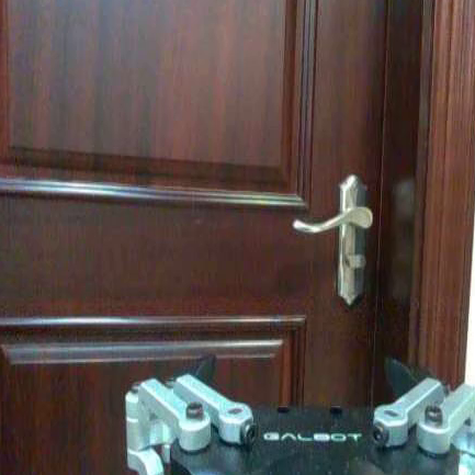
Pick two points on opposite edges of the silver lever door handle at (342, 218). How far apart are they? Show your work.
Actual span: about 11.6 cm
Edge pixels: (293, 224), (372, 216)
Apparent span = sqrt((372 - 293)^2 + (224 - 216)^2) = 79 px
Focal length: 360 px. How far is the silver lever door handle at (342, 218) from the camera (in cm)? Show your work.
Depth = focal length * actual span / apparent span = 360 * 11.6 / 79 = 52.9 cm
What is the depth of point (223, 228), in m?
0.520
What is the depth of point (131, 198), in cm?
49.1
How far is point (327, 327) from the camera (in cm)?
56.0
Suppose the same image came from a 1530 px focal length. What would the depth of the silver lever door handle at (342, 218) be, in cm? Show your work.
Depth = focal length * actual span / apparent span = 1530 * 11.6 / 79 = 224.7 cm
